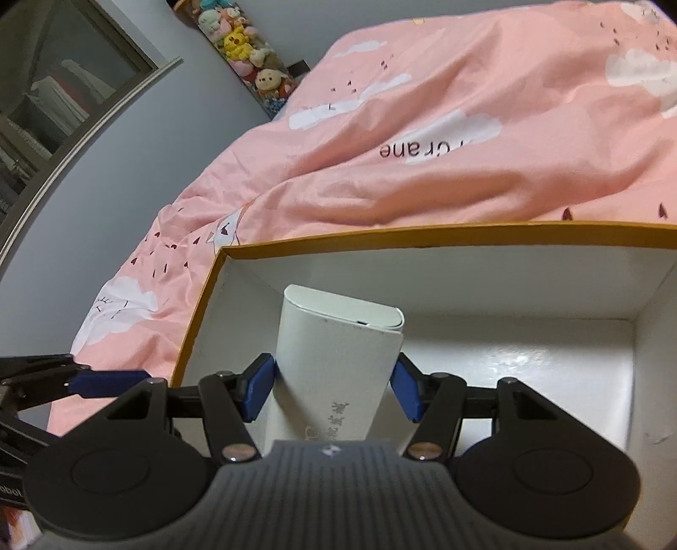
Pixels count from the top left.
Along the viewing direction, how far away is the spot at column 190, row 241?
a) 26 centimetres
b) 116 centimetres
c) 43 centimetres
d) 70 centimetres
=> c
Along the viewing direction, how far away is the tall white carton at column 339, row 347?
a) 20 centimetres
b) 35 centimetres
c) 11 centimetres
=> c
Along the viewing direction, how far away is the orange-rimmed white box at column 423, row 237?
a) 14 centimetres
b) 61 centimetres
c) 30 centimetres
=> a
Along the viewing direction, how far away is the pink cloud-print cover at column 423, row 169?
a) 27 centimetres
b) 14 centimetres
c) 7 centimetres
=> a
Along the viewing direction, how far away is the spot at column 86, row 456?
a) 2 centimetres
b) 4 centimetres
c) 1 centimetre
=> b
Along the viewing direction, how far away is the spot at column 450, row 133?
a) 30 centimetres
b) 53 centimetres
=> a
